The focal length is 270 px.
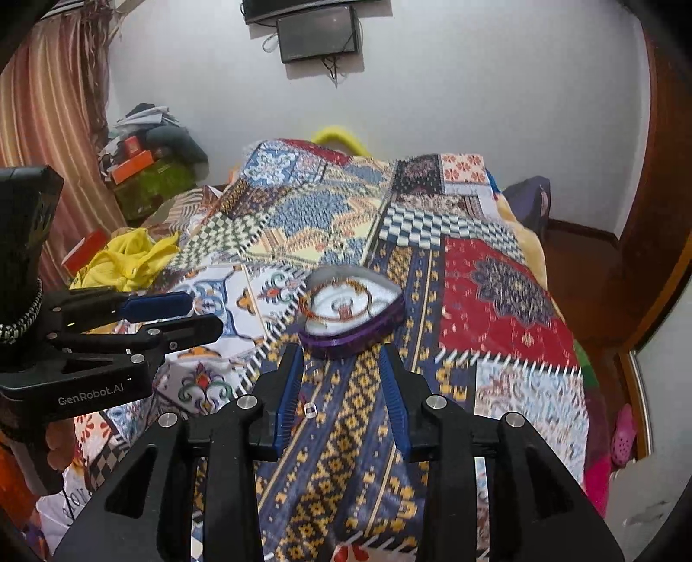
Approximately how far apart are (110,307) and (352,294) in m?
0.211

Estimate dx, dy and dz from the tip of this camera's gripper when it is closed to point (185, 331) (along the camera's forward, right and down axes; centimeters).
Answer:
(0.1, -8.5, -1.1)

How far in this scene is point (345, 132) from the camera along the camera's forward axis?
1.277 m

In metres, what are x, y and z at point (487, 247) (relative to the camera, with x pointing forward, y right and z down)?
(0.324, 0.206, -0.054)

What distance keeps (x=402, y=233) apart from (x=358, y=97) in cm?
118.7

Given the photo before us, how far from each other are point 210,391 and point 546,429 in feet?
0.907

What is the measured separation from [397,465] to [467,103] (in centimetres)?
148.1

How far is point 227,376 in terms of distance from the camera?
0.220 meters

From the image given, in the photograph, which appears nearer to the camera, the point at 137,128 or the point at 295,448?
the point at 295,448

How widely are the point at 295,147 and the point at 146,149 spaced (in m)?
1.192

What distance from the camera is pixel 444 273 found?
28.3 cm

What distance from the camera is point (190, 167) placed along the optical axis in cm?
153.4

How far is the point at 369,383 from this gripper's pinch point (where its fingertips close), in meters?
0.085

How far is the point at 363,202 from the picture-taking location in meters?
0.405

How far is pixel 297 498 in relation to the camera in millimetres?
134

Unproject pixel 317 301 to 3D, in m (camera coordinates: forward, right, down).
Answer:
(0.255, -0.019, 0.015)

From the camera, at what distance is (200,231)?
0.523m

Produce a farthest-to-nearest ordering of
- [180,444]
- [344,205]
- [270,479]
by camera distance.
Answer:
[344,205]
[270,479]
[180,444]

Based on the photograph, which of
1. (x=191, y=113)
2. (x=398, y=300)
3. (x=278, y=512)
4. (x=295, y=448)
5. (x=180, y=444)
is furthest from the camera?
(x=191, y=113)

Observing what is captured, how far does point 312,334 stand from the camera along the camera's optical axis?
0.693ft

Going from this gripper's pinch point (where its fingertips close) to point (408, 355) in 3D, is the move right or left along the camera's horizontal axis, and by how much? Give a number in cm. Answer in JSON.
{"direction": "right", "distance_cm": 5.9}

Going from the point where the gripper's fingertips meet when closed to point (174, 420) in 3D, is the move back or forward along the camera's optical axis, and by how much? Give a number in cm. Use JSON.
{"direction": "back", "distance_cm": 6.6}

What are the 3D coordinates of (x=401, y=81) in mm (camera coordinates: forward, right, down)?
(1016, 319, -1014)

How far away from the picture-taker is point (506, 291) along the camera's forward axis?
247 mm

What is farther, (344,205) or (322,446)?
(344,205)

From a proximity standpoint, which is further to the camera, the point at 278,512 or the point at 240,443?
the point at 278,512

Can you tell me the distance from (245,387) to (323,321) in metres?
0.091
